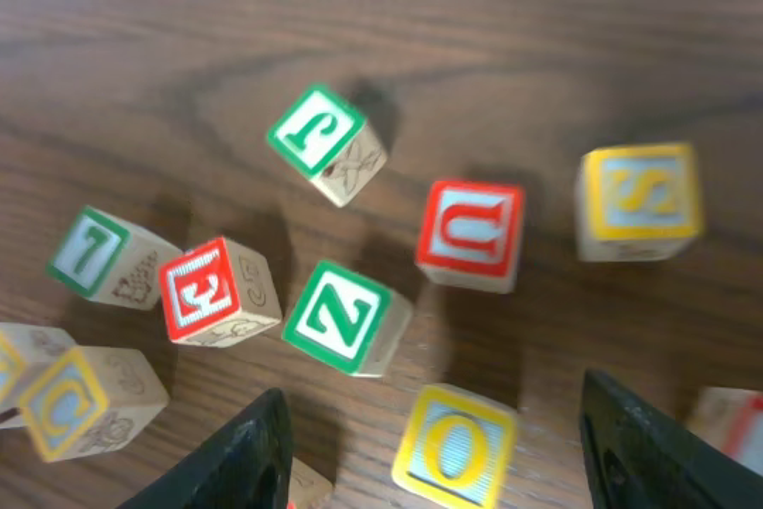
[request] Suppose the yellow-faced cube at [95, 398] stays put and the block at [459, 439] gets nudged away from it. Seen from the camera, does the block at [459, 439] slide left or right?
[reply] Right.
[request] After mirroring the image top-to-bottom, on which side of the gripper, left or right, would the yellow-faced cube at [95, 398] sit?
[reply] Left.
